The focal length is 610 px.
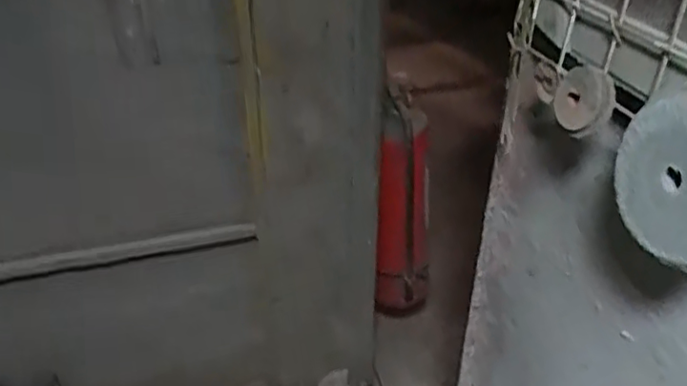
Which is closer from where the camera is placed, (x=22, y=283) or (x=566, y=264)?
(x=566, y=264)

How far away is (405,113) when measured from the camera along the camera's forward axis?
1.305 meters

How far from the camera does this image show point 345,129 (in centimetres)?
134.3

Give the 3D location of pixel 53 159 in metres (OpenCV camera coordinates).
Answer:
(-0.485, -0.057, 1.024)

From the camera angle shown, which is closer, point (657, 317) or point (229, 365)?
point (657, 317)

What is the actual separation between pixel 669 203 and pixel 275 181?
3.497 feet

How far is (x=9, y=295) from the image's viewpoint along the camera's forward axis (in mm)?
1279

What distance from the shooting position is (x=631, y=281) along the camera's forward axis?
1.711ft

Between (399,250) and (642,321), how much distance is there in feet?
3.087

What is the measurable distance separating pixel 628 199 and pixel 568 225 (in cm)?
18.6

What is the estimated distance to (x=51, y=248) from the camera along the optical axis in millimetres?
1184

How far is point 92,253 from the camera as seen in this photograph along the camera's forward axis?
119.4cm

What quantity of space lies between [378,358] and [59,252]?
0.788 meters

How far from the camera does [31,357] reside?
139.6 centimetres

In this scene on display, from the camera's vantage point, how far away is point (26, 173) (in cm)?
105.1

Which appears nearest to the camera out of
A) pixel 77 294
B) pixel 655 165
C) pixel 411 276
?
pixel 655 165

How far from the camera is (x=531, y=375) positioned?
0.733 metres

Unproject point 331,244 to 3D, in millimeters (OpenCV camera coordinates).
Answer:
(-28, 118, 1420)

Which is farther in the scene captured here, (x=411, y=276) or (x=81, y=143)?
(x=411, y=276)

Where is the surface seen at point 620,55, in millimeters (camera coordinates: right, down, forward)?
(222, -109, 489)

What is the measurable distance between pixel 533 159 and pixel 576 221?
0.079 metres

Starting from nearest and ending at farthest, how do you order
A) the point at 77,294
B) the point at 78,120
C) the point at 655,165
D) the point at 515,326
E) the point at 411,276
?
1. the point at 655,165
2. the point at 515,326
3. the point at 78,120
4. the point at 77,294
5. the point at 411,276

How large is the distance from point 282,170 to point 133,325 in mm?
487
